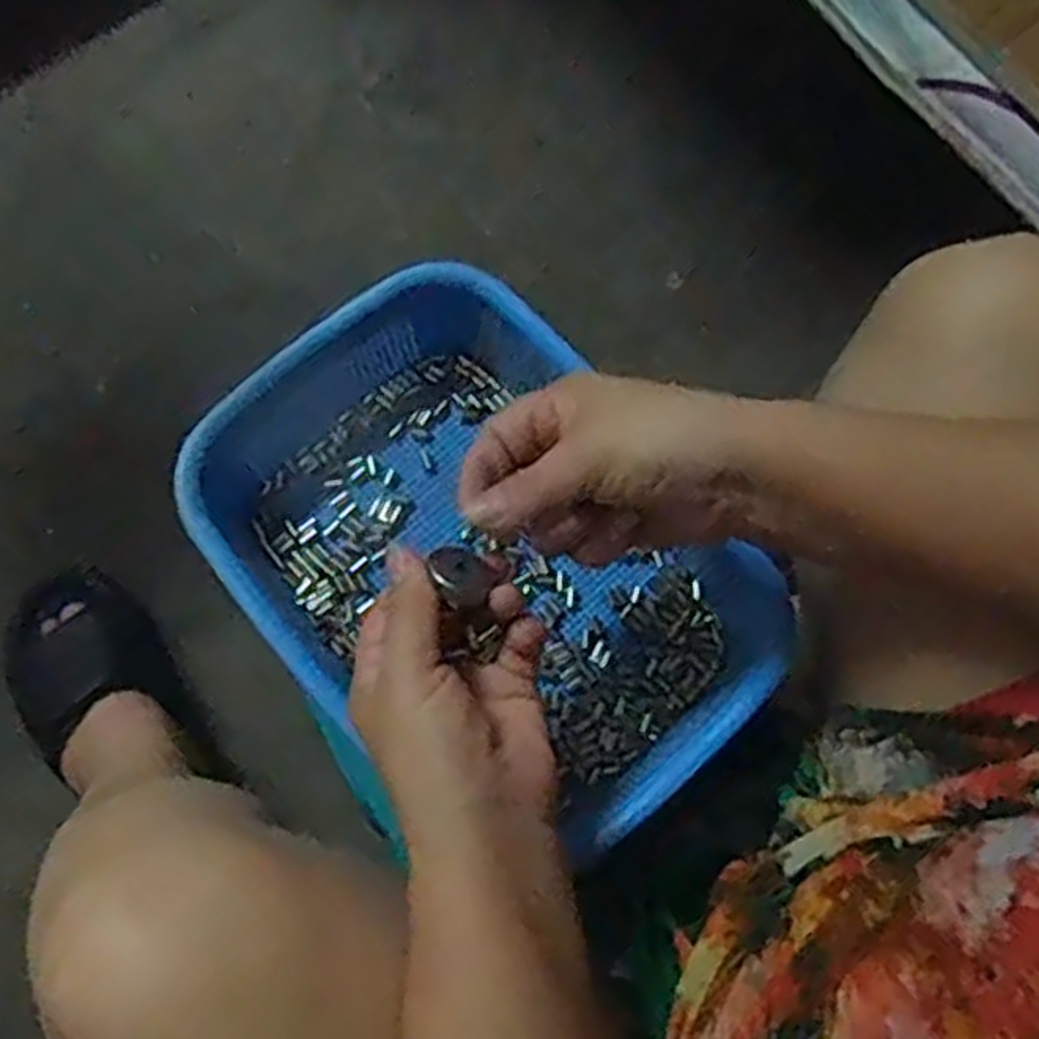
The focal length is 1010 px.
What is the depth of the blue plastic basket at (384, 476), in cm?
52.9
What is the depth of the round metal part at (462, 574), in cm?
41.7
